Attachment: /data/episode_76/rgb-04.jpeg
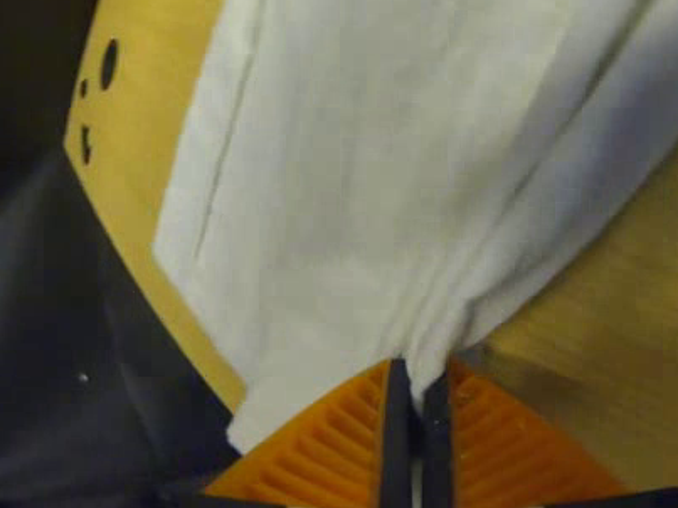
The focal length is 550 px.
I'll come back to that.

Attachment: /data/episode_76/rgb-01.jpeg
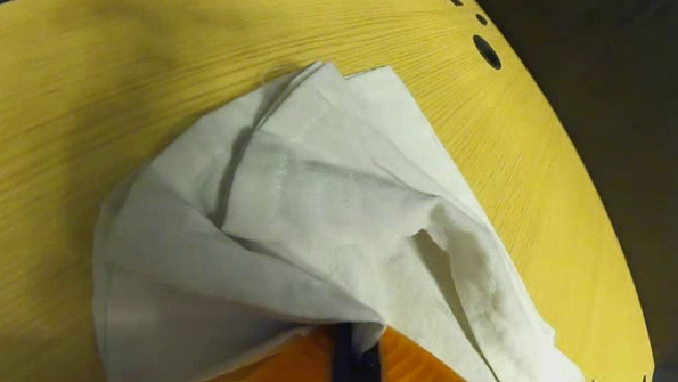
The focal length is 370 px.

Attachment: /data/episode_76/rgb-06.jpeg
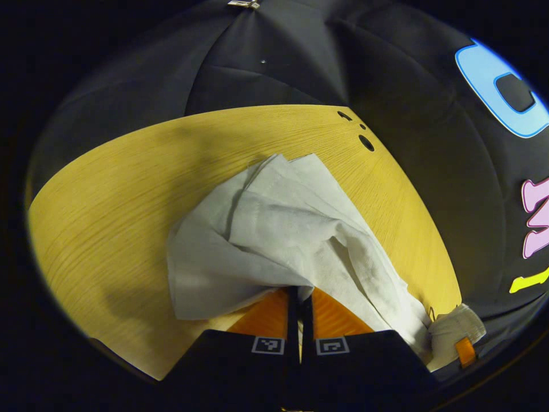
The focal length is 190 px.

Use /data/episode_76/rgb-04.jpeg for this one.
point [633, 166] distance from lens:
4.8 in
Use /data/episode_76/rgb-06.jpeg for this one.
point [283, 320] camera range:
3.0 in
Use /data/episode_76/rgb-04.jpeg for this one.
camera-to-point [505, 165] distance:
5.8 in
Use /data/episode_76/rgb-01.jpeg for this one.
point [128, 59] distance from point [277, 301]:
5.0 in
